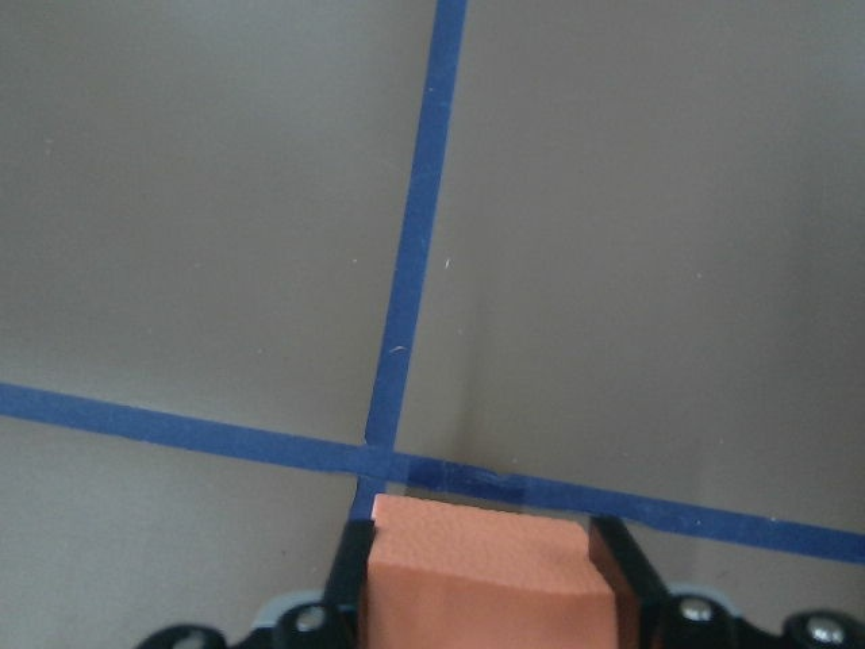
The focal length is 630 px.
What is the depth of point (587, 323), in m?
0.206
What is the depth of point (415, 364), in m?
0.204
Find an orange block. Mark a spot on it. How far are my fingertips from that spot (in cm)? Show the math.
Where the fingertips would meet: pixel (481, 552), depth ≈ 16.0 cm
Orange block: pixel (461, 578), depth ≈ 12.8 cm
Forward = object depth − fingertip depth = 12.8 − 16.0 = -3.2 cm
Right of the fingertips ≈ -0.7 cm
Down from the fingertips ≈ -0.6 cm
Total distance = √(forward² + right² + down²) = √((-3.2)² + (-0.7)² + (-0.6)²) = 3.3 cm
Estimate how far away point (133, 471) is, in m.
0.199
